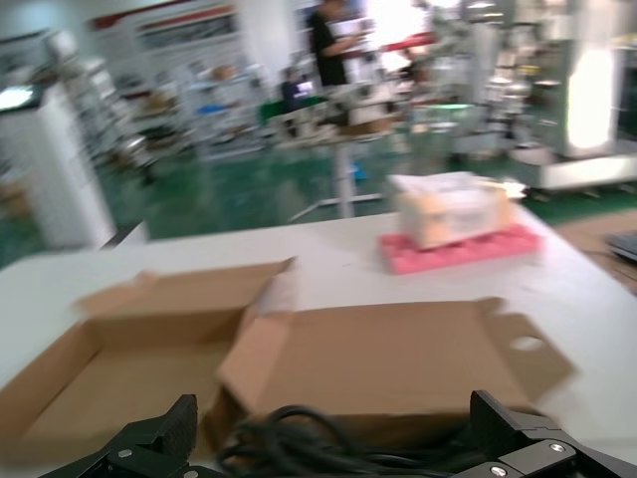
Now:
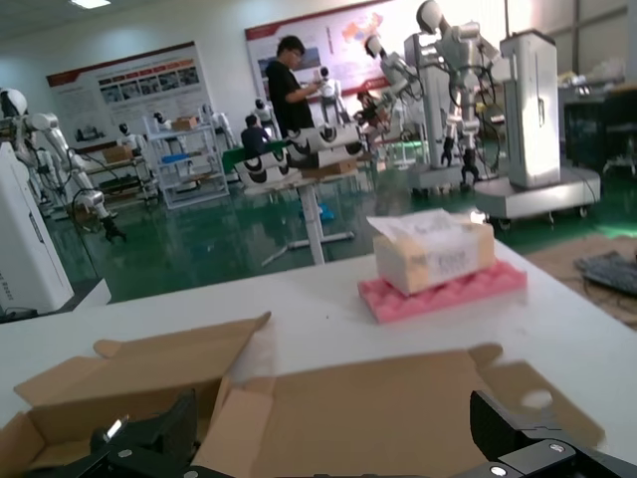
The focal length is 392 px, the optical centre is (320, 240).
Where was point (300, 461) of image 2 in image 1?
[309, 377]
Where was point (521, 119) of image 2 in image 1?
[567, 85]
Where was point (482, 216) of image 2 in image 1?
[520, 186]
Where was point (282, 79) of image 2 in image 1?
[321, 31]
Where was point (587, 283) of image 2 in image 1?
[618, 259]
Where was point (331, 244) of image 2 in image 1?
[362, 204]
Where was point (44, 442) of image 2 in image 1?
[96, 349]
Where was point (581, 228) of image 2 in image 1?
[623, 205]
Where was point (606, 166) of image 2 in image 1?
out of view
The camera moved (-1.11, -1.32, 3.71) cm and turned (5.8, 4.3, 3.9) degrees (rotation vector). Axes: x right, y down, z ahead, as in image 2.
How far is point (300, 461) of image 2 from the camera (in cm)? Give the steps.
Same point in image 1: (309, 377)
Lens distortion: small
Corrected for the turn = (309, 377) rotated by (-5.8, -4.3, -3.9) degrees = (290, 425)
Parallax in y = 425 − 461 = -36 px
Pixels from centre = 425 − 240 = 185 px
Depth = (focal length × move down − pixels from centre × move ahead) / parallax = (392 × (-1.32) − 185 × 3.71) / (-36) = (-517.44 − 686.35) / (-36) = -1203.79 / (-36) = 33.4 cm
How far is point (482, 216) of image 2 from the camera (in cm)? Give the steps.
Same point in image 1: (520, 186)
Lens distortion: small
Corrected for the turn = (520, 186) rotated by (-5.8, -4.3, -3.9) degrees = (480, 215)
Parallax in x = 480 − 482 = -2 px, too small to triangulate
Estimated depth ≈ 253.4 cm
